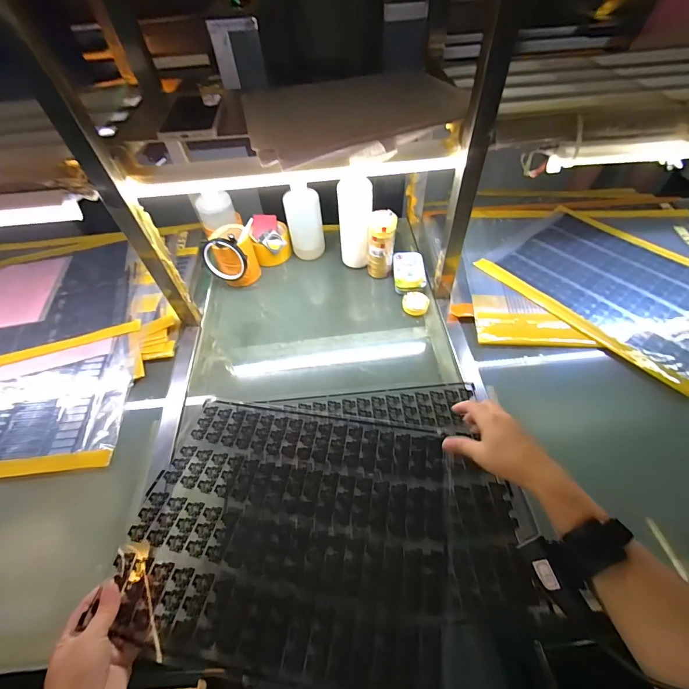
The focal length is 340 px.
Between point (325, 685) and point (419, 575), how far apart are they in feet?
0.480

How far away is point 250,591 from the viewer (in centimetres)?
39.5

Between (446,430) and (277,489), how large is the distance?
0.265 m

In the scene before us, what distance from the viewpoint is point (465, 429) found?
0.528 meters

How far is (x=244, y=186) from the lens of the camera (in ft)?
2.230

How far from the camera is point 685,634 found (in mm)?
287

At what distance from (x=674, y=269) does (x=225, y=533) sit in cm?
96.3

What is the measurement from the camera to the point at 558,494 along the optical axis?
36.0 cm

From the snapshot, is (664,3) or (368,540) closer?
(368,540)

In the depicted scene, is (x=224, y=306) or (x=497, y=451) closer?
(x=497, y=451)

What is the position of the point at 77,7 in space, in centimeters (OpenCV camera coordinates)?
(-38.2, -48.1, 49.0)

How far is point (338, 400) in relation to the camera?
569 millimetres

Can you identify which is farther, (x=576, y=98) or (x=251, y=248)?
(x=251, y=248)

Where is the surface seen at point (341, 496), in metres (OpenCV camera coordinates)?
(-0.004, 0.211, 0.477)

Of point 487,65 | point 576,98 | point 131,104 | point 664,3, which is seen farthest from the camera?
point 664,3

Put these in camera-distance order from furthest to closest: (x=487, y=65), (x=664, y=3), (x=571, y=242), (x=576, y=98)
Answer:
1. (x=664, y=3)
2. (x=571, y=242)
3. (x=576, y=98)
4. (x=487, y=65)

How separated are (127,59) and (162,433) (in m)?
0.610

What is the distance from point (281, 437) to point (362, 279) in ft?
1.315

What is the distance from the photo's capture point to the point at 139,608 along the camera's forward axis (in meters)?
0.369

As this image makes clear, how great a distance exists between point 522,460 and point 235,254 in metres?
0.596

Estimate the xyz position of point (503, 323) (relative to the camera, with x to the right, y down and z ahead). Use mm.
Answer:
(296, -39, 640)

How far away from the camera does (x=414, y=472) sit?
492mm

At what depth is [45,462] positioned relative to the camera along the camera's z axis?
49.8cm
